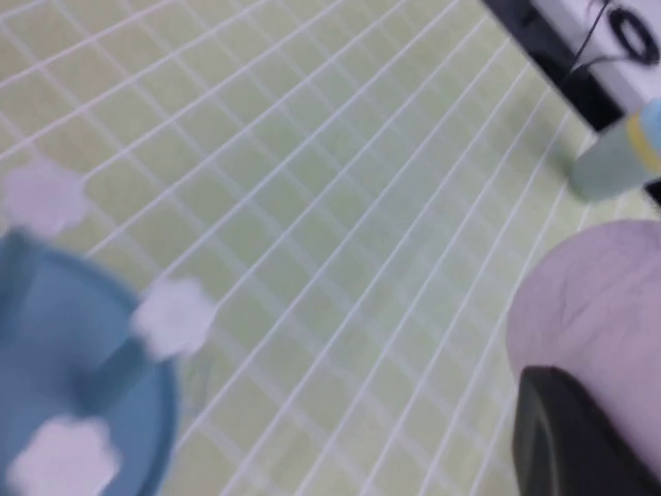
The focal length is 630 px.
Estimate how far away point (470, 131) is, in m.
0.626
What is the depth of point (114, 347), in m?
0.335
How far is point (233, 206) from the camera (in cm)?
42.7
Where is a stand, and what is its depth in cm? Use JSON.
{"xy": [61, 393], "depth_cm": 31.0}
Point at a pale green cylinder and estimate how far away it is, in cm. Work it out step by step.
Position in the image: (608, 160)
Opposite edges: (608, 127), (639, 185)
Apparent size = √((639 - 608)² + (185 - 127)²) = 66 px
True size ≈ 6.9 cm
Depth = focal length × true size / apparent size = 630 × 6.9 / 66 = 65.9 cm
